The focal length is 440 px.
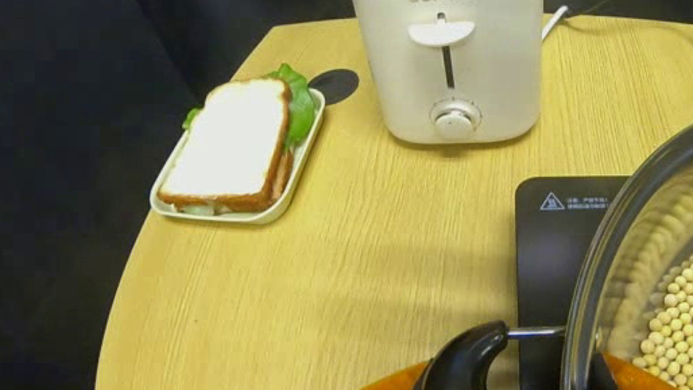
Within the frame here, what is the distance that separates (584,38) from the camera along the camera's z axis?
0.359 meters

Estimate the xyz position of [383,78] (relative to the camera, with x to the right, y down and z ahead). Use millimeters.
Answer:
(20, -84, 270)

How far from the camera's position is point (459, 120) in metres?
0.268

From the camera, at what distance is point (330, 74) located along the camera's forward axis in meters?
0.404

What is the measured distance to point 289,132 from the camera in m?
0.329

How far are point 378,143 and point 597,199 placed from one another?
0.584ft

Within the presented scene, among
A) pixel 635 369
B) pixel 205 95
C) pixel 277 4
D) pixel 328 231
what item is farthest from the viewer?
pixel 205 95

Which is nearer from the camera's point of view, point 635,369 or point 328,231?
point 635,369

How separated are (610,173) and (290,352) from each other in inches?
9.90

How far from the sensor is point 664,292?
0.480 feet

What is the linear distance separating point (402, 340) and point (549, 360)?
0.092 m

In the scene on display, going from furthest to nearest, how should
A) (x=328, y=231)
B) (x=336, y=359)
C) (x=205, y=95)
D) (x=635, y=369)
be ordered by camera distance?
(x=205, y=95), (x=328, y=231), (x=336, y=359), (x=635, y=369)

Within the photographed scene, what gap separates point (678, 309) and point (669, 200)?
62 millimetres

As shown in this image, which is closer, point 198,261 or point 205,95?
point 198,261

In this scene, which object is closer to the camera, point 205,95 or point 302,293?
point 302,293

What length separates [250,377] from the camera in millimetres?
245

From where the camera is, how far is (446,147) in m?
0.311

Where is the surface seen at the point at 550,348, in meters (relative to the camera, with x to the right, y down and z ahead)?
(0.083, 0.078, 0.161)

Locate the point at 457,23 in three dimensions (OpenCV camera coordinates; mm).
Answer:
(55, -108, 217)

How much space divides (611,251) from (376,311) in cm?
15.9

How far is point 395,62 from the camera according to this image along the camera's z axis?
25.1 centimetres

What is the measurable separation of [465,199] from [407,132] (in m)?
0.069

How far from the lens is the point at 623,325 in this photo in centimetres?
13.6
